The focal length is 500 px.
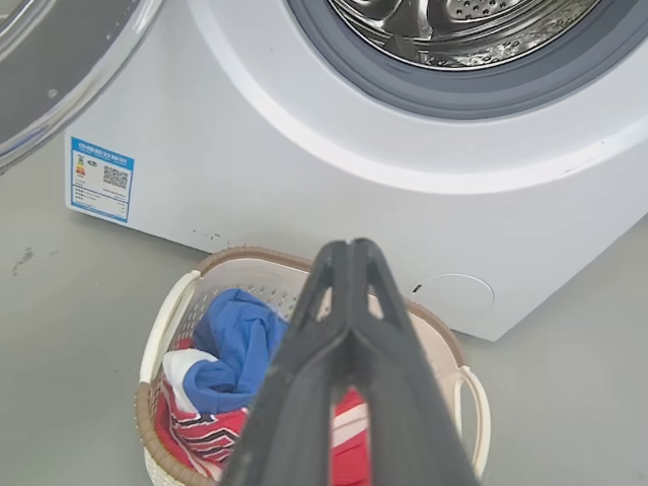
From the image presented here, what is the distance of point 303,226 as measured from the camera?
0.595 m

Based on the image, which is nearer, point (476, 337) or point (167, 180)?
point (167, 180)

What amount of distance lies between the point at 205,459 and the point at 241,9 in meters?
0.394

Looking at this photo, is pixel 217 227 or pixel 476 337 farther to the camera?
pixel 476 337

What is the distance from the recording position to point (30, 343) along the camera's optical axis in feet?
1.775

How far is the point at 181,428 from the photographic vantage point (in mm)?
415

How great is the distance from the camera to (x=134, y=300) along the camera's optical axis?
607 millimetres

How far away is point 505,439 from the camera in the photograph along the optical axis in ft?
2.151

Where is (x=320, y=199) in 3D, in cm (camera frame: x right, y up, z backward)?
(-0.4, 4.9, -56.0)

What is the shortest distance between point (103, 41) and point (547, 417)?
71.6cm

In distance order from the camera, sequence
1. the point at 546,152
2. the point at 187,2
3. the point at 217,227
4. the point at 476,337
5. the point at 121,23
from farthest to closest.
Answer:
the point at 476,337, the point at 217,227, the point at 546,152, the point at 187,2, the point at 121,23

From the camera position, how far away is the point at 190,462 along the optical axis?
1.388 feet

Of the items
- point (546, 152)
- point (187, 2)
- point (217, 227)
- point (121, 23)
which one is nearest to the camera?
point (121, 23)

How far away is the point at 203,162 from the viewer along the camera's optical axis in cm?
54.6

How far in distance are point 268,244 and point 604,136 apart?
396 millimetres

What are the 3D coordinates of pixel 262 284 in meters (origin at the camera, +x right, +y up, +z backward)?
(-0.067, -0.045, -0.545)

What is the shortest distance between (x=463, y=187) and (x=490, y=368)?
0.334m

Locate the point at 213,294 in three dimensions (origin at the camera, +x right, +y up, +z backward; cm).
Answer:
(-11.1, -5.2, -50.9)

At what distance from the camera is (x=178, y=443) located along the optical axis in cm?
43.5

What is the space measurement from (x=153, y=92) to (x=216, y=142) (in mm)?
76

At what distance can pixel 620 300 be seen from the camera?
3.096ft

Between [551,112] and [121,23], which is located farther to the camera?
[551,112]

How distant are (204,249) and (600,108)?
483 mm
